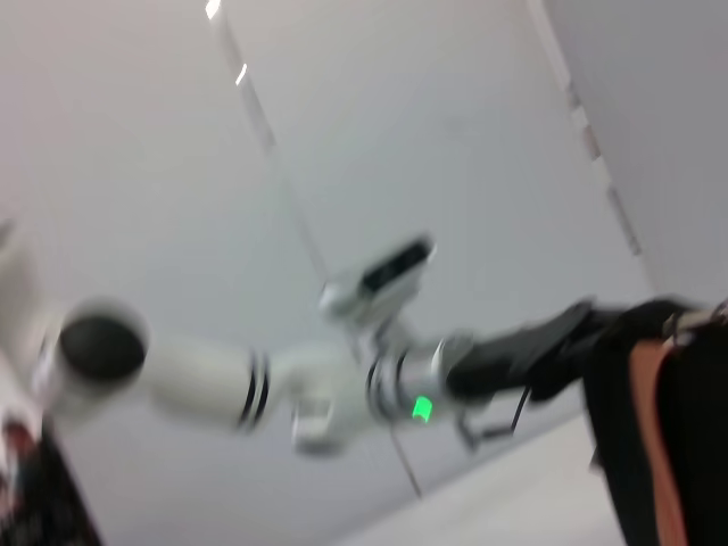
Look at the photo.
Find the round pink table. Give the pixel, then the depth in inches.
I can't spot any round pink table.
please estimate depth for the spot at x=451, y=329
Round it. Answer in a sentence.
Its depth is about 36 inches.
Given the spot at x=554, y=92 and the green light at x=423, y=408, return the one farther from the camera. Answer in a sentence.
It would be the spot at x=554, y=92.
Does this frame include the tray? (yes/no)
No.
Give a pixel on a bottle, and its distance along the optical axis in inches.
No bottle in view, so I can't say.
